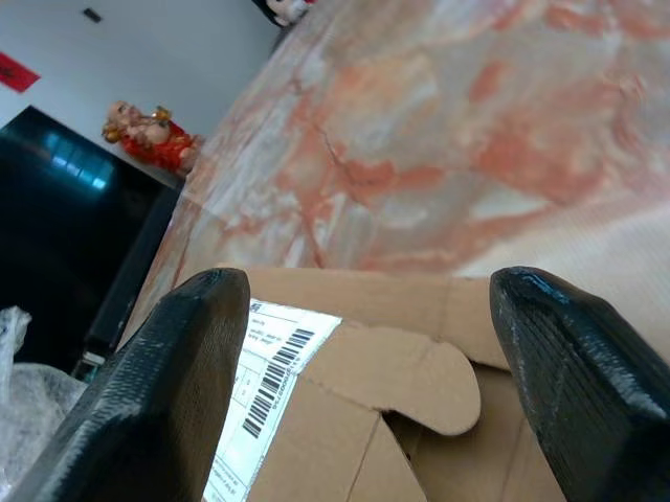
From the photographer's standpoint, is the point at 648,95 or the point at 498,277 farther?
the point at 648,95

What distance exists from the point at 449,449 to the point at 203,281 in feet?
0.285

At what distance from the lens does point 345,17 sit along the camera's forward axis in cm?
52.9

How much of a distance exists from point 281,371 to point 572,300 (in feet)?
0.482

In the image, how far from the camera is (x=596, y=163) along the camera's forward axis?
5.82 inches

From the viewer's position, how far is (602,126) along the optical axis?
0.506 ft

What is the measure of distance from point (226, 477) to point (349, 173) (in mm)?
195

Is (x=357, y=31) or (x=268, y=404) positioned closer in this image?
(x=268, y=404)

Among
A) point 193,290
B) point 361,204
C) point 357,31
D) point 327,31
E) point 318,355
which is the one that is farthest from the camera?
point 327,31

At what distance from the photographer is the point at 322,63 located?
0.499m

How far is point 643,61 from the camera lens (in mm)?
155

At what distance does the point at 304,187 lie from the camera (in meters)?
0.343

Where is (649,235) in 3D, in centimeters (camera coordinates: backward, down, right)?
(-12.2, -0.5, 8.9)

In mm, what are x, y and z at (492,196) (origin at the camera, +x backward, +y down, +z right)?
(-177, -24, 64)

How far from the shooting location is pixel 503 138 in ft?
0.625

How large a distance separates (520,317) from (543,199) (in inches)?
3.53

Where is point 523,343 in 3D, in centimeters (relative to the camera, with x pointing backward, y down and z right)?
(-8.3, 1.7, 3.6)

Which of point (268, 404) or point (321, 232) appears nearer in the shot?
point (268, 404)

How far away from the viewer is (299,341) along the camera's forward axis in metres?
0.203

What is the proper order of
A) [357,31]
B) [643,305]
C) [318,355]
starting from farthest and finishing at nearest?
[357,31], [318,355], [643,305]

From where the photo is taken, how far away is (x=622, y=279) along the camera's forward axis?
0.396 feet

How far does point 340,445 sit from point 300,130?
34.7cm
